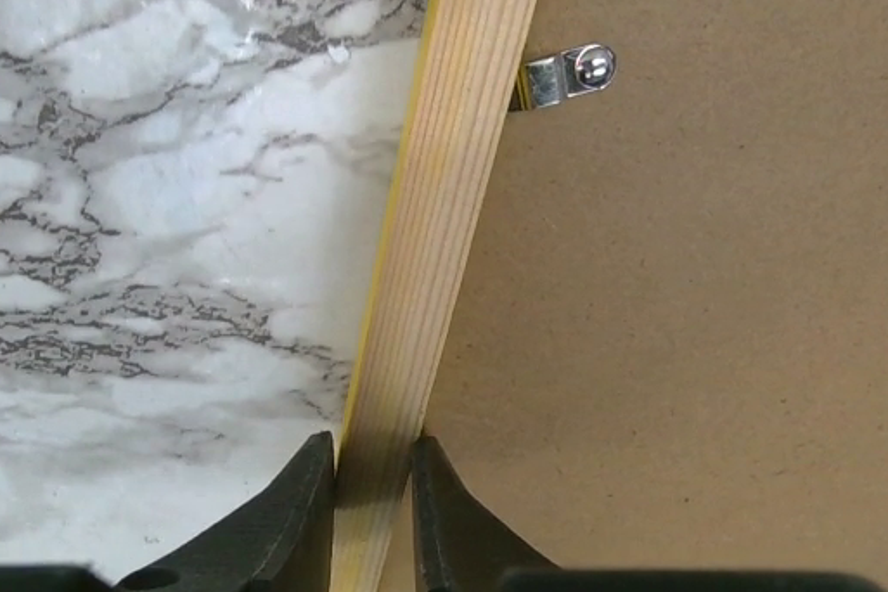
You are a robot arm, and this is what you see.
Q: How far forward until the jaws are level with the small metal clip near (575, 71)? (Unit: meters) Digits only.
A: 0.029
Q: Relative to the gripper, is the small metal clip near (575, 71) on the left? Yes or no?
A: no
